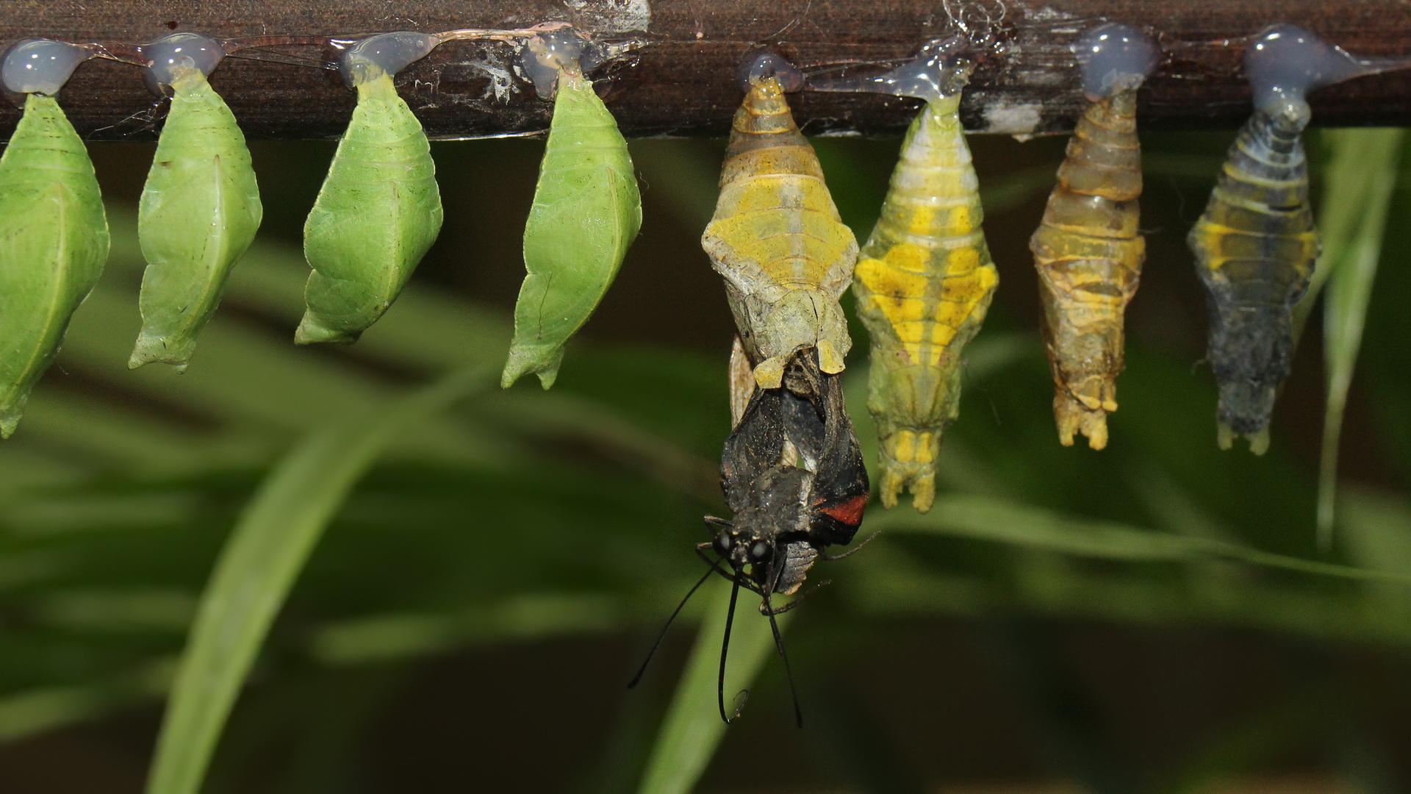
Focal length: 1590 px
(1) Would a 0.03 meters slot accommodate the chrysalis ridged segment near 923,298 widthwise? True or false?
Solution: True
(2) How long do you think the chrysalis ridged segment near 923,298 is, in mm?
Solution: My estimate is 39 millimeters.
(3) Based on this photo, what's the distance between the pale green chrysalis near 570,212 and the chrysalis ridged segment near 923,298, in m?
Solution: I get 0.034 meters.
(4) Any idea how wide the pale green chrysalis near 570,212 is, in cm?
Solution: Probably around 1.0 centimeters.
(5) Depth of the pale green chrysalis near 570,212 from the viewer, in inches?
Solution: I'd say 5.7 inches.
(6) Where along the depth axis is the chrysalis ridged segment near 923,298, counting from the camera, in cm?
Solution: Close to 15.0 centimeters.
